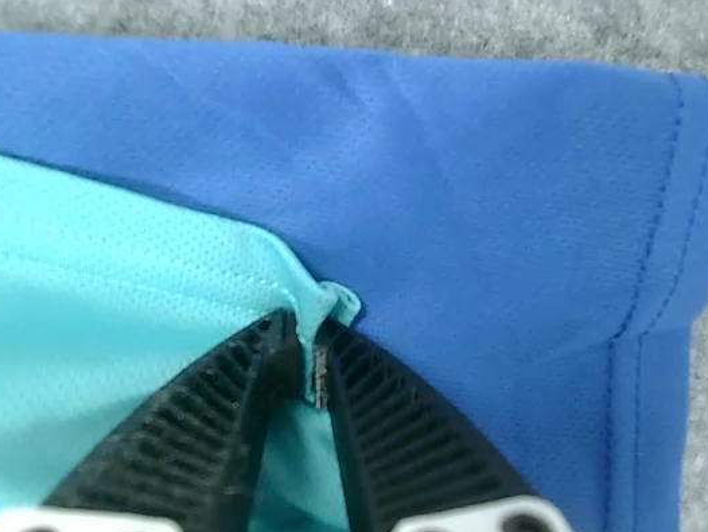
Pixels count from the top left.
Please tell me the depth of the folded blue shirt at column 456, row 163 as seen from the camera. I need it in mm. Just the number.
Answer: 116
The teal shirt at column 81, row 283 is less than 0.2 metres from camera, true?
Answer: yes
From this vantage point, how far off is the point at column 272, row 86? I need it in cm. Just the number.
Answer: 11.0
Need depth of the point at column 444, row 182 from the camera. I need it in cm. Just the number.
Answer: 11.8
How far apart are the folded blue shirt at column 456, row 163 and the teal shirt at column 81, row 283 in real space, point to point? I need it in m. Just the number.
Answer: 0.075
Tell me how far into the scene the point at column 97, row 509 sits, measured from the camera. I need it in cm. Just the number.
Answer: 8.1
